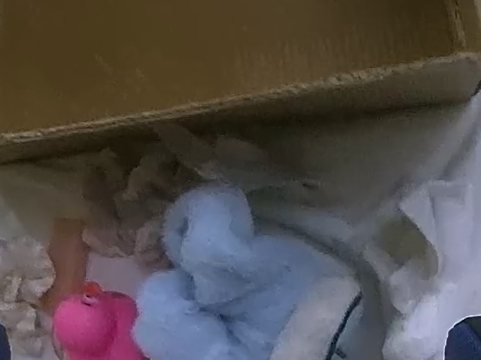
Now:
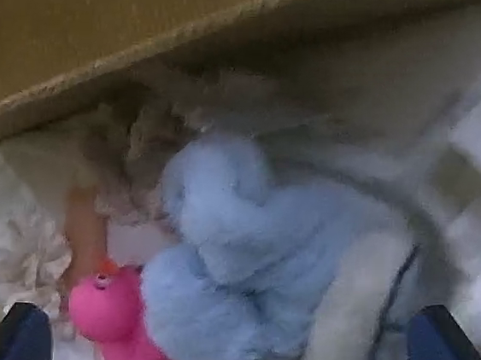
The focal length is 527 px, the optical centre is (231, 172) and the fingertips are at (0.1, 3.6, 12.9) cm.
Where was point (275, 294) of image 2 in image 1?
[244, 320]
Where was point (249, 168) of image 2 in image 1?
[240, 213]
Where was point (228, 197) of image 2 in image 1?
[225, 232]
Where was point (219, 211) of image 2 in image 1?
[217, 242]
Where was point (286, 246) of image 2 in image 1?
[264, 279]
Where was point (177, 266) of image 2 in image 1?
[167, 288]
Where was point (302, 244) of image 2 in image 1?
[274, 279]
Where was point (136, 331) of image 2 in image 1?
[111, 346]
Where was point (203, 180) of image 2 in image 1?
[206, 216]
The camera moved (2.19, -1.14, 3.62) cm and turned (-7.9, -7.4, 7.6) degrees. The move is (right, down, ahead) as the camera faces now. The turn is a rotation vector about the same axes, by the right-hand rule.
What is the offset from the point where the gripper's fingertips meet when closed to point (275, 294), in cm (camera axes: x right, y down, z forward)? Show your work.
In image 1: (244, 320)
Lens distortion: small
With the camera's turn undone = (244, 320) rotated by (7.9, 7.4, -7.6) degrees = (326, 238)
Disparity in y = 238 - 294 = -56 px
Pixels from centre = 238 - 172 = 66 px
Depth = (focal length * move down - pixels from centre * move ahead) / disparity = (527 * (-1.14) - 66 * 3.62) / (-56) = (-600.78 - 238.92) / (-56) = -839.7 / (-56) = 15.0 cm
Right of the camera = (x - centre x) * depth / focal length = (275 - 231) * 15.0 / 527 = 1.3 cm
Down from the camera = (y - centre y) * depth / focal length = (294 - 172) * 15.0 / 527 = 3.5 cm
From the fingertips = (right, down, depth) - fingertips = (1.3, 3.5, 15.0) - (0.1, 3.6, 12.9) = (1.2, -0.1, 2.1) cm
Would the fingertips close on that exact spot? no
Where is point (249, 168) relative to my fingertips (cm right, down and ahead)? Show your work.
In image 1: (240, 213)
Lens distortion: small
With the camera's turn undone = (240, 213) rotated by (7.9, 7.4, -7.6) degrees = (309, 134)
Disparity in x = 309 - 249 = 60 px
Pixels from centre = 309 - 231 = 78 px
Depth = (focal length * move right - pixels from centre * move ahead) / disparity = (527 * 2.19 - 78 * 3.62) / 60 = (1154.13 - 282.36) / 60 = 871.77 / 60 = 14.5 cm
Right of the camera = (x - centre x) * depth / focal length = (249 - 231) * 14.5 / 527 = 0.5 cm
Down from the camera = (y - centre y) * depth / focal length = (168 - 172) * 14.5 / 527 = -0.1 cm
From the fingertips = (right, down, depth) - fingertips = (0.5, -0.1, 14.5) - (0.1, 3.6, 12.9) = (0.4, -3.7, 1.6) cm
Would the fingertips close on that exact spot? no
